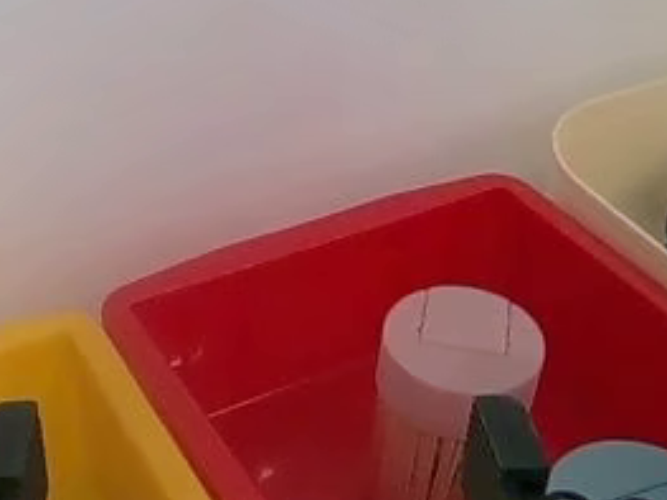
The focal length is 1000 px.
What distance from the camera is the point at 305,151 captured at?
424mm

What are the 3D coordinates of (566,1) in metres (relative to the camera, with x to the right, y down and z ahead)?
(0.105, -0.112, 0.474)

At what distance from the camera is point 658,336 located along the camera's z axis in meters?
0.374

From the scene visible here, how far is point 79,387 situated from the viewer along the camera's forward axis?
34.5cm

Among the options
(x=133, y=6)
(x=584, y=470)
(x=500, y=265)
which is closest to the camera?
(x=584, y=470)

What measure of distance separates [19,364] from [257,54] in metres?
0.147

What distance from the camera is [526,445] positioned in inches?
6.40

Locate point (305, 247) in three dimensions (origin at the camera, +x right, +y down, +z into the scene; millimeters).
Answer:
(-11, -1, 391)

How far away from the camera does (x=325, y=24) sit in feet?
1.312

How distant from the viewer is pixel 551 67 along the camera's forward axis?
490mm

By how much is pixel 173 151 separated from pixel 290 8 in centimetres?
6.9

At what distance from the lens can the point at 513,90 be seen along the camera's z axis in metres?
0.481

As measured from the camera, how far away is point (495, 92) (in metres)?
0.475

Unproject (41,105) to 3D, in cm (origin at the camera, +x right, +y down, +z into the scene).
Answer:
(-10.1, -5.0, 34.3)

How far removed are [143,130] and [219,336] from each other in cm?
8.3

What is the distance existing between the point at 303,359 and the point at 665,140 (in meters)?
0.225

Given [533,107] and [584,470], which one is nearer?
[584,470]

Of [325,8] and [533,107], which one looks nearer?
[325,8]

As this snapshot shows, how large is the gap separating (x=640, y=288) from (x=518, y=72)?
0.460 ft

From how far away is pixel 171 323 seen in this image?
36.8cm

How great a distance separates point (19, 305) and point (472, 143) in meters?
0.226

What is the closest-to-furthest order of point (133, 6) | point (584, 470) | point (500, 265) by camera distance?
point (584, 470) < point (133, 6) < point (500, 265)

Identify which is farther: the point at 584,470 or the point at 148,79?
the point at 148,79
